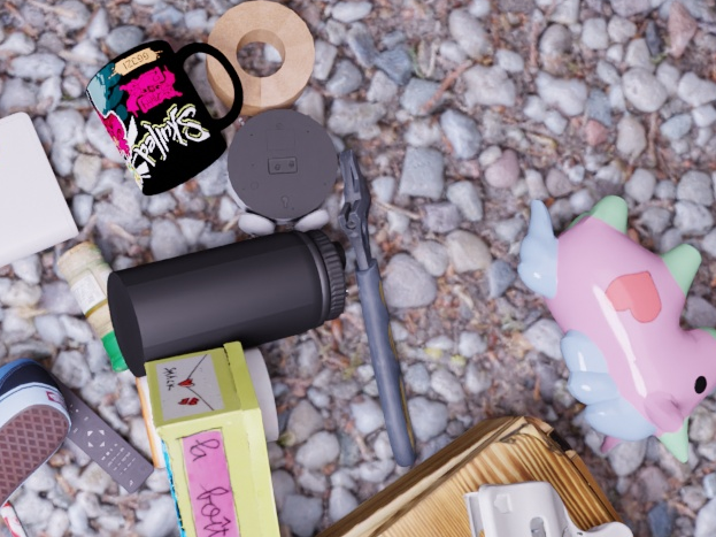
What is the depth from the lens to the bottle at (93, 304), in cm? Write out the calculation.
Edges: (62, 253), (127, 369)
True span parallel to the image plane ≈ 11.3 cm
Apparent span = √((127 − 62)² + (369 − 253)²) = 133 px
Focal length ≈ 1050 px
Depth = focal length × true span ÷ apparent span = 1050 × 11.3 ÷ 133 = 89.2 cm
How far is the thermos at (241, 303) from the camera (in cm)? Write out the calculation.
Edges: (112, 326), (344, 271)
True span parallel to the image plane ≈ 19.4 cm
Apparent span = √((344 − 112)² + (326 − 271)²) = 238 px
Depth = focal length × true span ÷ apparent span = 1050 × 19.4 ÷ 238 = 85.6 cm
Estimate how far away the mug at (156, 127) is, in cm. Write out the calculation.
Edges: (139, 44), (208, 166)
True span parallel to the image plane ≈ 11.7 cm
Apparent span = √((208 − 139)² + (166 − 44)²) = 140 px
Depth = focal length × true span ÷ apparent span = 1050 × 11.7 ÷ 140 = 87.8 cm
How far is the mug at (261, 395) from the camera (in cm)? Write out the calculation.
Edges: (144, 423), (273, 392)
True span parallel to the image plane ≈ 11.0 cm
Apparent span = √((273 − 144)² + (423 − 392)²) = 133 px
Depth = focal length × true span ÷ apparent span = 1050 × 11.0 ÷ 133 = 86.8 cm
